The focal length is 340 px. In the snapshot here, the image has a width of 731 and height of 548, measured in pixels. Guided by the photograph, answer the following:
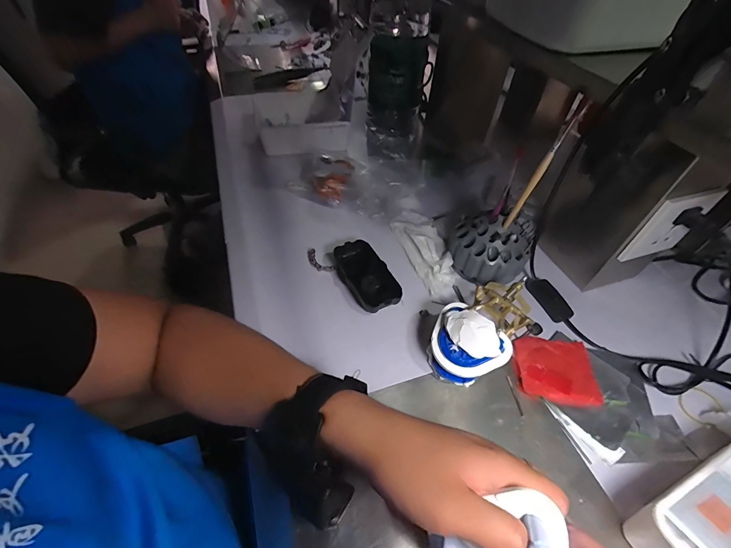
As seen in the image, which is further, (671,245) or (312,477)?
(671,245)

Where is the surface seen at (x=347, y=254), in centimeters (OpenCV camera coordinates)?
(-2.5, -2.8, 46.3)

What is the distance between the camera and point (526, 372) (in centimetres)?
36.7

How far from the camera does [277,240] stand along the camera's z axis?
19.29 inches

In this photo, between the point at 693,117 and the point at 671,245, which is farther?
the point at 693,117

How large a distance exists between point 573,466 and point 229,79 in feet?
3.639

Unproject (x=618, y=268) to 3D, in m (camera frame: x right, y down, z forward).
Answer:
(0.320, -0.008, 0.426)

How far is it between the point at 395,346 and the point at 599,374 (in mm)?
221

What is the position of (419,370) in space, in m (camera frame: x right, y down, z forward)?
(0.059, 0.106, 0.371)

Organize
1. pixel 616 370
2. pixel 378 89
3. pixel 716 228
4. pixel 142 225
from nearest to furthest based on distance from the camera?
1. pixel 616 370
2. pixel 716 228
3. pixel 378 89
4. pixel 142 225

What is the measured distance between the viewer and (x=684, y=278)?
1.554 ft

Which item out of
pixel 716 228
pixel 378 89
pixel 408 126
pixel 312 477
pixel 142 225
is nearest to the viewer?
pixel 312 477

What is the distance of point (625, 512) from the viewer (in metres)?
0.289

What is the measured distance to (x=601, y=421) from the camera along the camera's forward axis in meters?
0.335

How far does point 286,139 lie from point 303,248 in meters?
0.249

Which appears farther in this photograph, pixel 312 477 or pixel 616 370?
pixel 616 370

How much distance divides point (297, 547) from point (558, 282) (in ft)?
1.360

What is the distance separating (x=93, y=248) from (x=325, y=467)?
5.478ft

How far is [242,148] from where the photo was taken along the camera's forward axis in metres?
0.628

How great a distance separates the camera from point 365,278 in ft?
1.376

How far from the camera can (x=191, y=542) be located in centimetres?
27.8

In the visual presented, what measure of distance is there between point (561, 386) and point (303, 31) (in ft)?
4.586

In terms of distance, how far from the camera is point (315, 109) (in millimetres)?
707
